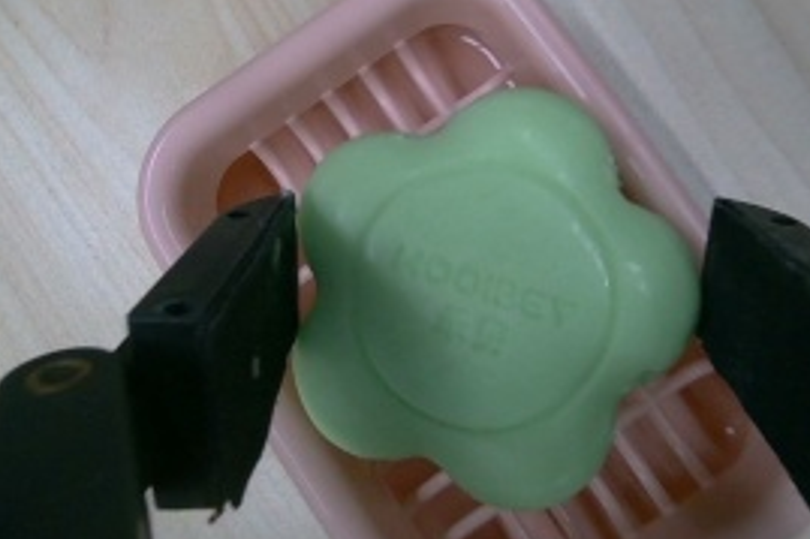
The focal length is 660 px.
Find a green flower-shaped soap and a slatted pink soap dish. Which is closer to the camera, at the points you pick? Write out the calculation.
Green flower-shaped soap: at (492, 293), depth ≈ 9.6 cm
Slatted pink soap dish: at (233, 124), depth ≈ 12.1 cm
Comparison: 9.6 < 12.1
Closer to the camera: green flower-shaped soap
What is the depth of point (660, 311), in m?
0.10
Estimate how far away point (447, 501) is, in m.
0.13
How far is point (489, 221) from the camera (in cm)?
9.7
